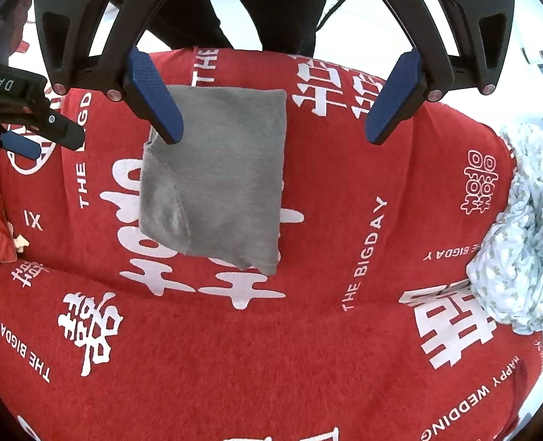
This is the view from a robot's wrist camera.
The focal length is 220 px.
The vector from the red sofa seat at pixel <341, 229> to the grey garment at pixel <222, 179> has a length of 23.6 centimetres.
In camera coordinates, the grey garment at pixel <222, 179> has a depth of 30.5 centimetres.
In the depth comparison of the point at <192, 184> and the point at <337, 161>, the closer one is the point at <192, 184>.
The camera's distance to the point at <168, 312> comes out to 38.4 centimetres.
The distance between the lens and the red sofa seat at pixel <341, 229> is 40.6 centimetres.
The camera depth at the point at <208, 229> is 33.5 centimetres.
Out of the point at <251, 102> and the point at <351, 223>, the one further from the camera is the point at <351, 223>.
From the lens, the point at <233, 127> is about 28.5 centimetres away.
